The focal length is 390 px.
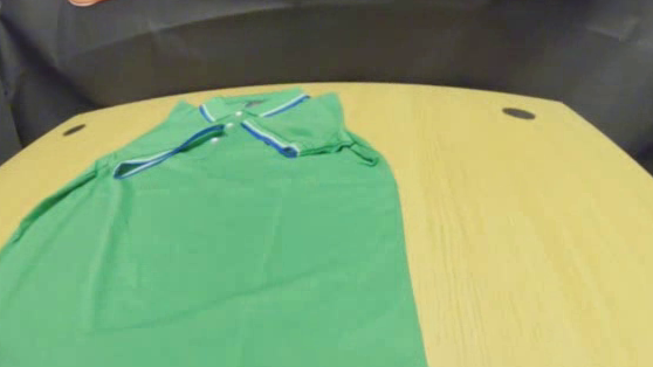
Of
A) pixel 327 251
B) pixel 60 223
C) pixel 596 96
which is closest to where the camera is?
pixel 327 251

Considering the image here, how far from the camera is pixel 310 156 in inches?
15.69

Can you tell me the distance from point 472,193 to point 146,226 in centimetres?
28.8

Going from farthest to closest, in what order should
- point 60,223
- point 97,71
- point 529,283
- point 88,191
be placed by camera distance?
point 97,71, point 88,191, point 60,223, point 529,283

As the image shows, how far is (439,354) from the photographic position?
6.69 inches

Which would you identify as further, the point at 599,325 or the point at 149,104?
the point at 149,104

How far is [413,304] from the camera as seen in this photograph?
205mm

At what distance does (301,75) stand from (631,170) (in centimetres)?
59.1

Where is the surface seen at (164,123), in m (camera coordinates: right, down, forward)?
(-0.253, -0.120, 0.551)

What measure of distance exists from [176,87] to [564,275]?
80.1cm

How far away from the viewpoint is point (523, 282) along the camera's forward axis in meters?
0.213

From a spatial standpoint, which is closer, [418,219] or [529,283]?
[529,283]

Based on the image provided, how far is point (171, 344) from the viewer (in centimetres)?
18.7

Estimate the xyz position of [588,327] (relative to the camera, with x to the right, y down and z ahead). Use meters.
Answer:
(0.158, 0.091, 0.170)

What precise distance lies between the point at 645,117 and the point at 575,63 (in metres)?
0.221

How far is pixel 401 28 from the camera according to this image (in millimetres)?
636

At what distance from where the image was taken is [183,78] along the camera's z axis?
29.41 inches

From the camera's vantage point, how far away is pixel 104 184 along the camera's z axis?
38.7 centimetres

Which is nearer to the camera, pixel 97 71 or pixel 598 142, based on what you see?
pixel 598 142

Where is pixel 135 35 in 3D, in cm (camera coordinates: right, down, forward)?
(-42.2, -39.8, 69.3)

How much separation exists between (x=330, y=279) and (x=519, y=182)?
0.736 feet

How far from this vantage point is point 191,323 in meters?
0.202

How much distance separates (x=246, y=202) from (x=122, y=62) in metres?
0.670
